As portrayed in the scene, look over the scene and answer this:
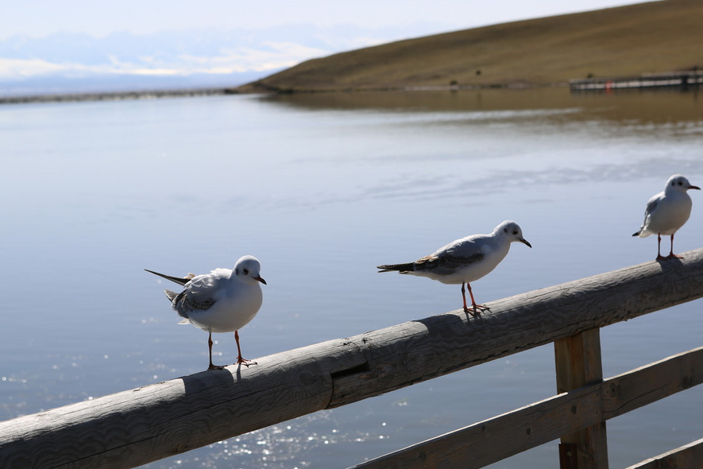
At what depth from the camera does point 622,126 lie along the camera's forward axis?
41.8m

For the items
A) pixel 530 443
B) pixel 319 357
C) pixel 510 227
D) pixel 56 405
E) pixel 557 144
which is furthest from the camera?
pixel 557 144

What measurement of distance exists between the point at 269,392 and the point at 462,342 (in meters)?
0.81

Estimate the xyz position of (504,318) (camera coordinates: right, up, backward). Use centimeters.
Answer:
(55, -30, -336)

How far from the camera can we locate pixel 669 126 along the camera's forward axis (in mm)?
39877

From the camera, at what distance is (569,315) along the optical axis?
11.5 ft

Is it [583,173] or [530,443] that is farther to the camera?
[583,173]

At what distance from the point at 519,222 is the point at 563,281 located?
16.2ft

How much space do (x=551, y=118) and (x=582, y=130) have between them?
30.6ft

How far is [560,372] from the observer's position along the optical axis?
3664 millimetres

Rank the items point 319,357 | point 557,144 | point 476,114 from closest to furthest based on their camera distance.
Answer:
point 319,357 < point 557,144 < point 476,114

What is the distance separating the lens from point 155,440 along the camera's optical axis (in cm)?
248

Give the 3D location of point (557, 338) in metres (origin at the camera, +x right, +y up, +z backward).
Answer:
(0.77, -0.39, -3.49)

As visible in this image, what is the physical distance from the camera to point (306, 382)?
9.22 ft

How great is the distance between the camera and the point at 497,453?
3334mm

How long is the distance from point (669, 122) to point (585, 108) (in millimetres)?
15284

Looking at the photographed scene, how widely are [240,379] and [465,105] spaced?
68388 millimetres

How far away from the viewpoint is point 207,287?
3384 millimetres

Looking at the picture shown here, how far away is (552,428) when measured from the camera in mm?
3476

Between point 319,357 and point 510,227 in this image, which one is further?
point 510,227

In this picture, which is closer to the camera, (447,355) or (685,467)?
(447,355)

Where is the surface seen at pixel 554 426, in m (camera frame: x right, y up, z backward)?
(0.76, -0.72, -3.48)

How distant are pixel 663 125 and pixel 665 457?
39.4 meters
